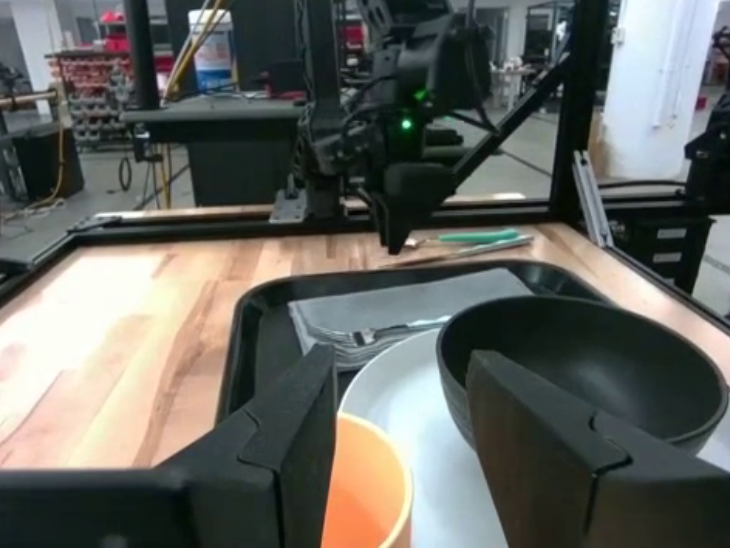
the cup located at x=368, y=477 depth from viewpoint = 22 centimeters
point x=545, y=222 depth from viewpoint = 80 centimeters
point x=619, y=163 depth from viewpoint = 387 centimeters
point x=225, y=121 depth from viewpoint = 104 centimeters
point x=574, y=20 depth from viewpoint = 68 centimeters
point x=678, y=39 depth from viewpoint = 342 centimeters
